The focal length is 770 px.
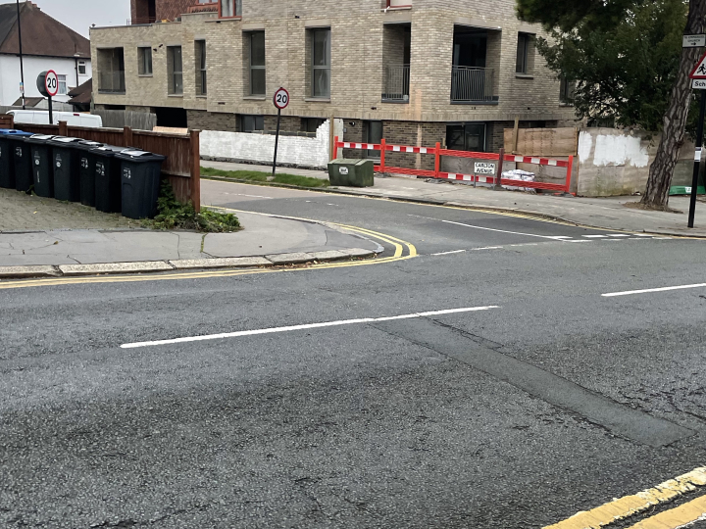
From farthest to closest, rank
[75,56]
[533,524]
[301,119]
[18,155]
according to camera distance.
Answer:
[75,56] > [301,119] > [18,155] > [533,524]

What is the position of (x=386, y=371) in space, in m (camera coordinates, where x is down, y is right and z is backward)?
(0.90, 0.28, -6.46)

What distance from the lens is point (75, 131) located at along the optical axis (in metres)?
16.7

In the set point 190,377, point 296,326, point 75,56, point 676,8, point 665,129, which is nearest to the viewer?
point 190,377

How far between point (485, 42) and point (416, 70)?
5.29 meters

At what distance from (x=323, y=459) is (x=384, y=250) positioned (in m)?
8.76

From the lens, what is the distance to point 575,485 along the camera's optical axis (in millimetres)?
4604

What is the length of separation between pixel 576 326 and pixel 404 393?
9.76 feet

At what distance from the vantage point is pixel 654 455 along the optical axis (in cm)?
504

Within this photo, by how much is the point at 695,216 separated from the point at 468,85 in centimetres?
1224

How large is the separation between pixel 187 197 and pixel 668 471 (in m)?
10.8

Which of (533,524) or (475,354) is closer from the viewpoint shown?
(533,524)

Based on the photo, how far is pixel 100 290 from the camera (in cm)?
915

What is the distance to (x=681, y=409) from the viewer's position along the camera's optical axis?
230 inches

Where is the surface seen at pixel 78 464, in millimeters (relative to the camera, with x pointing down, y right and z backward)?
(1181, -1613, -4597)

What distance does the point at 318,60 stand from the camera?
32.4 metres

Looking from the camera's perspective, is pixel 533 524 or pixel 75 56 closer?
pixel 533 524

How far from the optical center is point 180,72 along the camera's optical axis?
1531 inches

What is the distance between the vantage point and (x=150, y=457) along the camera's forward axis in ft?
15.5

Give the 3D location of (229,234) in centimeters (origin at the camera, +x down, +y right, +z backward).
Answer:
(-52, -215, -1358)

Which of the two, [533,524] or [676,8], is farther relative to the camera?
[676,8]

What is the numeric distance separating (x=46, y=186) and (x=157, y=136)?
3.04 meters

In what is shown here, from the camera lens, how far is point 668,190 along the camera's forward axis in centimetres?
2127
